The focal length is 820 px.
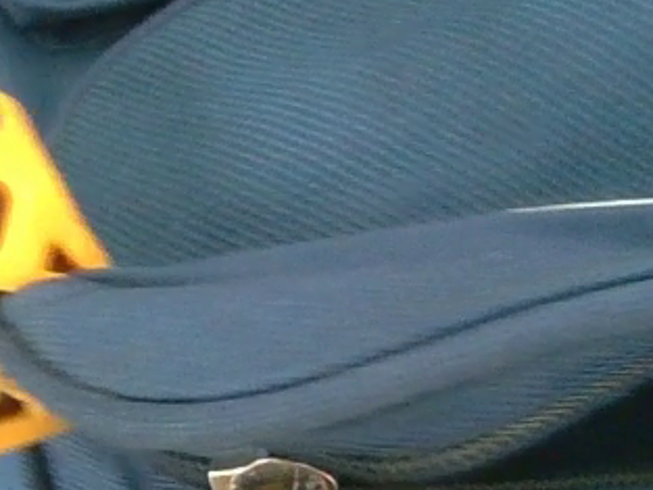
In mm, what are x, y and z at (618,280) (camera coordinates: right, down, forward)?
(27, 3, 77)

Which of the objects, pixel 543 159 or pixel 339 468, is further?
pixel 543 159

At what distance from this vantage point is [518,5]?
0.156 metres

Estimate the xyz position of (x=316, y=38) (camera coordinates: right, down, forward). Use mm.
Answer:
(-2, -41, 164)

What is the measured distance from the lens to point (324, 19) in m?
0.166

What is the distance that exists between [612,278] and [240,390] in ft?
0.120

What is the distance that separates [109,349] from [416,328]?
0.034 m

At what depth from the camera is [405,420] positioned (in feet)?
0.268

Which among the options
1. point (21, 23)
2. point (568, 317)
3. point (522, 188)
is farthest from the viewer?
point (21, 23)

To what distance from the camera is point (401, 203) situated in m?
0.145

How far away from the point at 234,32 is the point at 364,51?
0.091 ft

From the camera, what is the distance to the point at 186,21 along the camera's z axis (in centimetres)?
17.2

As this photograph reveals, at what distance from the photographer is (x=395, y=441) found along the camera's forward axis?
8.4 centimetres

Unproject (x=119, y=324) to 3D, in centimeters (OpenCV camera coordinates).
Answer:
(-2.3, 0.9, 9.1)

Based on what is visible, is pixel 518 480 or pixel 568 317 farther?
pixel 518 480

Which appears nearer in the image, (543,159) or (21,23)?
(543,159)

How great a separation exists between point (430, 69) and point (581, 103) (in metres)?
0.028

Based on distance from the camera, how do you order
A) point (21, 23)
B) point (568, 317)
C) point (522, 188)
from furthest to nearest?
point (21, 23) > point (522, 188) > point (568, 317)

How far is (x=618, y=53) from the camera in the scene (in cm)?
14.6

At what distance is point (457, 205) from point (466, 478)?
0.059 metres

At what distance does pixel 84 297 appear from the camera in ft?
0.316

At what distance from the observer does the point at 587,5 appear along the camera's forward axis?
15.2 centimetres
